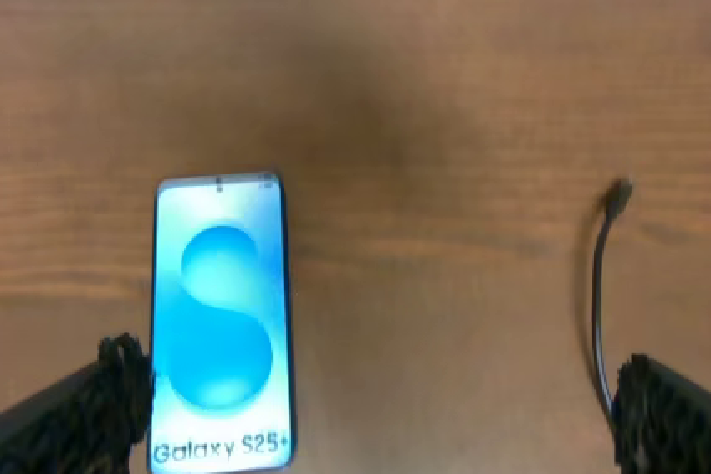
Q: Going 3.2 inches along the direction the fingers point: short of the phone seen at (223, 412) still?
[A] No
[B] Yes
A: [B] Yes
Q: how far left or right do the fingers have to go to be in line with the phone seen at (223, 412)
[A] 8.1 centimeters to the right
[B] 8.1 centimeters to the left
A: [B] 8.1 centimeters to the left
